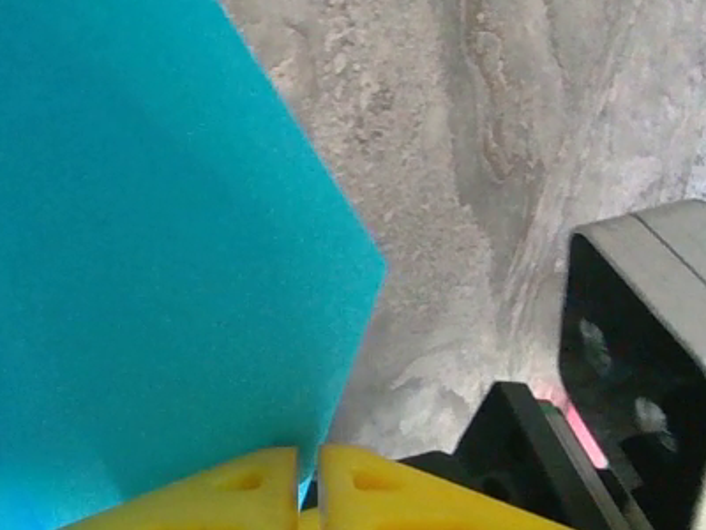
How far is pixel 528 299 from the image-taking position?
0.958 feet

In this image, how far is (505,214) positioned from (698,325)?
140 mm

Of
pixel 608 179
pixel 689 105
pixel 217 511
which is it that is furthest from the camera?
pixel 689 105

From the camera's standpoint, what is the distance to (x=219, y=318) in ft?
0.253

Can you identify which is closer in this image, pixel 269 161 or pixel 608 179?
pixel 269 161

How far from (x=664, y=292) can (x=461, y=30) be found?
0.094m

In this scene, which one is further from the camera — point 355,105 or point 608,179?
point 608,179

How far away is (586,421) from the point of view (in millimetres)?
139

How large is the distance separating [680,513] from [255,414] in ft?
0.231

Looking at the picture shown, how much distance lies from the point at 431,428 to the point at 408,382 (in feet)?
0.117

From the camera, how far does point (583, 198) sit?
12.52 inches

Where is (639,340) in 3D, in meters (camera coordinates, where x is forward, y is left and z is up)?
(0.110, -0.044, -0.011)

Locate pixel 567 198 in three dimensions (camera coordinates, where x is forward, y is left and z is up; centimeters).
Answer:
(29.8, -9.0, 2.8)

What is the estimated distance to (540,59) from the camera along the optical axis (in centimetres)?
22.5

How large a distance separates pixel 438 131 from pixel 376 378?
6.8 centimetres

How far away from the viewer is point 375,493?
0.077 metres

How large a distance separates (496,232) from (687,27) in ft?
0.839

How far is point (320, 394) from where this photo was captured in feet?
0.305

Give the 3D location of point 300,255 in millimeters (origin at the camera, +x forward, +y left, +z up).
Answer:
(82, 6, 1)

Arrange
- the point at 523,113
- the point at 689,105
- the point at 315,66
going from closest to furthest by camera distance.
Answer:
the point at 315,66
the point at 523,113
the point at 689,105

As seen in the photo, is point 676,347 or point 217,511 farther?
point 676,347

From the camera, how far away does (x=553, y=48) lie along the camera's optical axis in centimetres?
23.2

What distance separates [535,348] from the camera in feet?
1.061
